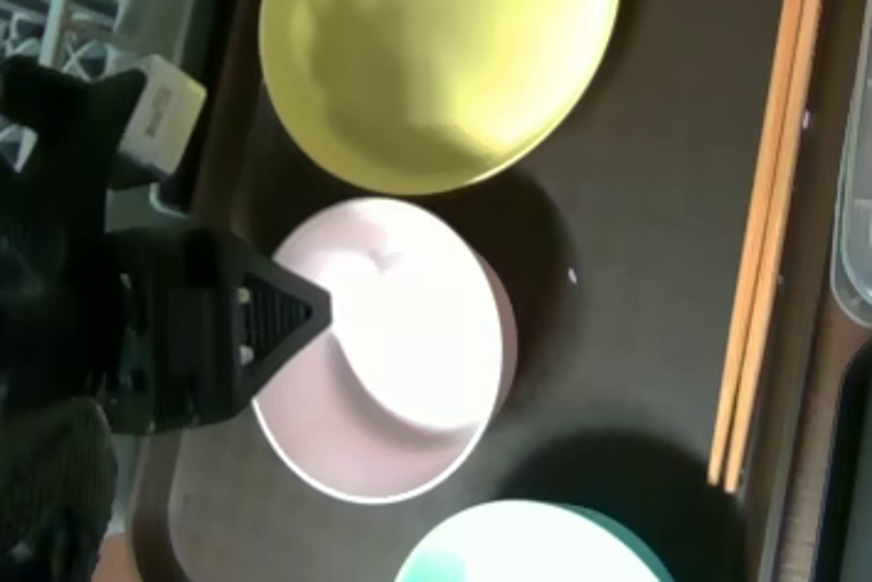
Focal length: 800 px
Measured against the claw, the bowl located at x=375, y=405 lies left.
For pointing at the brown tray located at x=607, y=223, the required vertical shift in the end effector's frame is down.
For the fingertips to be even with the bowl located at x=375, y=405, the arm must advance 21.5 centimeters.
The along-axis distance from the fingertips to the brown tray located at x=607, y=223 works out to 22.6 centimeters.
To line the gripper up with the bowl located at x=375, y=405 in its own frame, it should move 5.7 centimeters left and 17.3 centimeters down.
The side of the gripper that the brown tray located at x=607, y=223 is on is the right.
